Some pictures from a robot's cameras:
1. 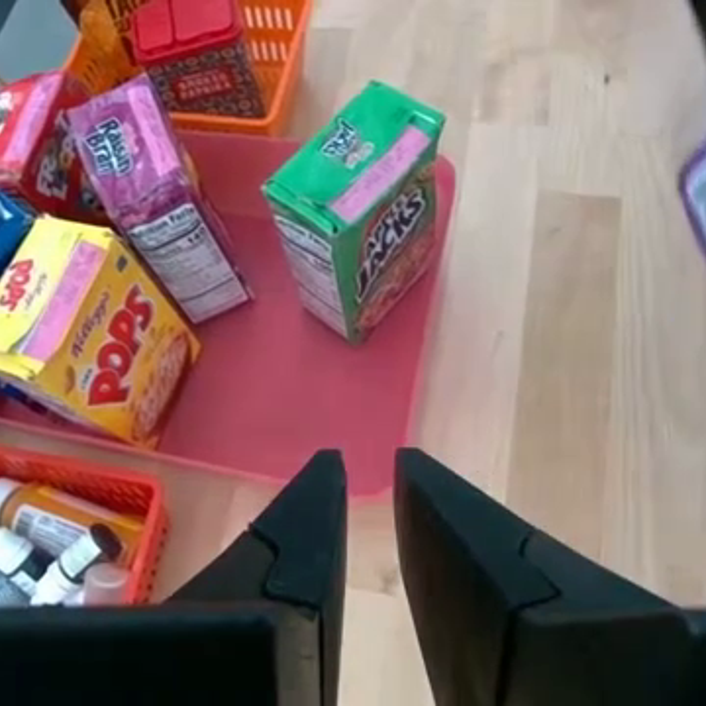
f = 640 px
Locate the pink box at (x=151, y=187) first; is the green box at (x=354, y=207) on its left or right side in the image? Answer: right
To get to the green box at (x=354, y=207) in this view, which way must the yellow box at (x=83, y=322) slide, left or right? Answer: right
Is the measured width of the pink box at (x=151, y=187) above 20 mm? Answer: Yep.
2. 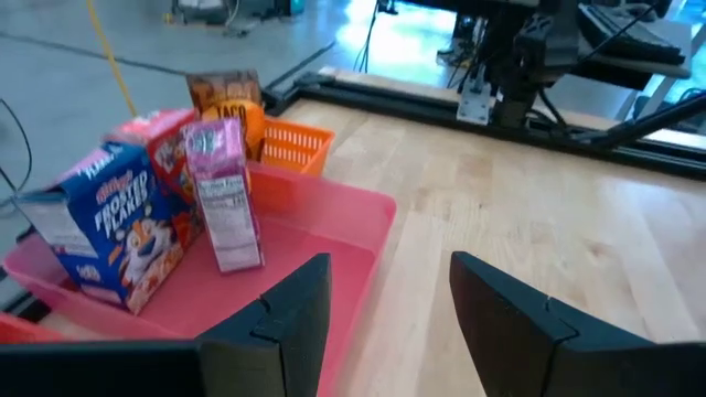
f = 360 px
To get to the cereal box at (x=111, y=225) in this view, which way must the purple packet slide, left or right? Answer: left
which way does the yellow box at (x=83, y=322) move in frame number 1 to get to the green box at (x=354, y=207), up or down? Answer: up
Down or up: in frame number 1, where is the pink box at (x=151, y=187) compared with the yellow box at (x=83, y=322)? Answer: up
